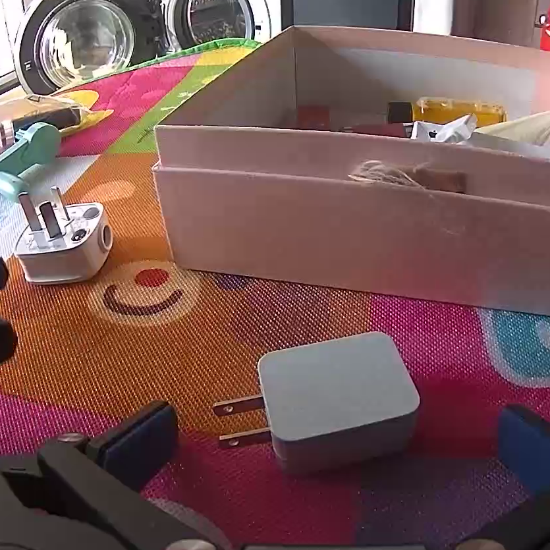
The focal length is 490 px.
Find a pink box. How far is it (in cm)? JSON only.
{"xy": [415, 236], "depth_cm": 18.0}
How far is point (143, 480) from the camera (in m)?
0.105
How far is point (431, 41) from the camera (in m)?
0.302
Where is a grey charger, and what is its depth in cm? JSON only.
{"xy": [340, 401], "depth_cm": 13.7}
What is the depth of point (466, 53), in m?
0.301
